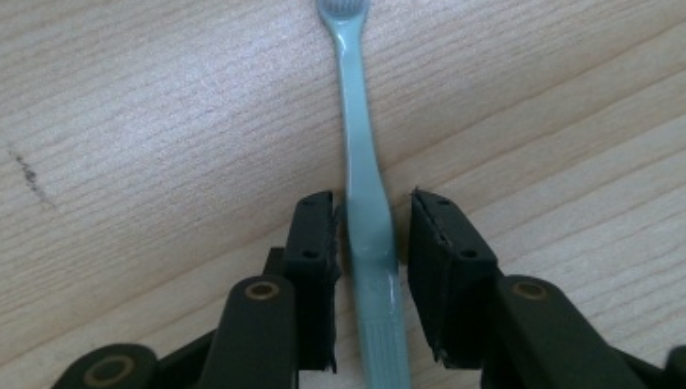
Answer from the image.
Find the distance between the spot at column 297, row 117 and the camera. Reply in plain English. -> Somewhere near 10.5cm.
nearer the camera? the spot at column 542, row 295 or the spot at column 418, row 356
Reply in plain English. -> The spot at column 542, row 295 is the nearer one.
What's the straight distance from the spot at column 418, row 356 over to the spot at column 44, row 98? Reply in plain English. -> Close to 12.2cm.
